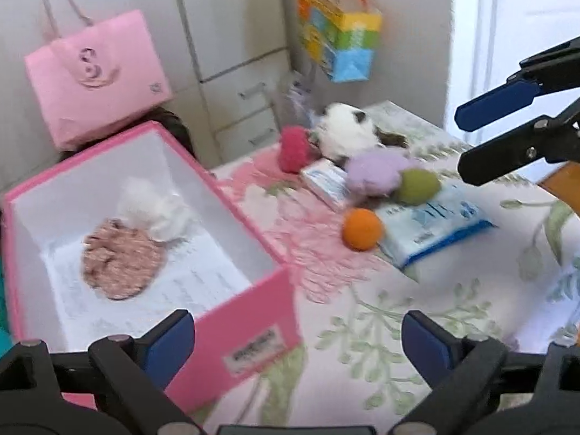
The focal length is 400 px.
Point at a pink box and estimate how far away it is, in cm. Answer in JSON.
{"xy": [224, 272], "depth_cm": 40.3}
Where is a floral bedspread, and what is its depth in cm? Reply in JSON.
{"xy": [524, 282], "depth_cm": 35.7}
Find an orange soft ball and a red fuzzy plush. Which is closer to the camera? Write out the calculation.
Orange soft ball: pixel (362, 226), depth: about 39.9 cm
Red fuzzy plush: pixel (296, 153), depth: about 49.7 cm
Comparison: 39.9 < 49.7
Closer to the camera: orange soft ball
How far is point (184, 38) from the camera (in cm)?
103.9
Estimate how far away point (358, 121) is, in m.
0.476
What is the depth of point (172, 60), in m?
1.053
